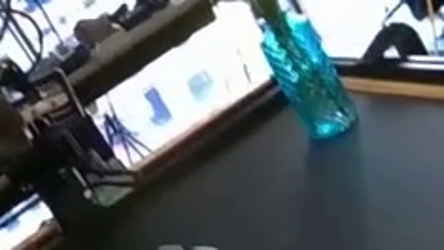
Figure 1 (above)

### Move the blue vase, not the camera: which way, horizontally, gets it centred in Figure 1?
left

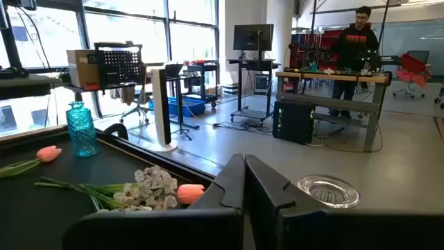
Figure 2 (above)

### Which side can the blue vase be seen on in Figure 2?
left

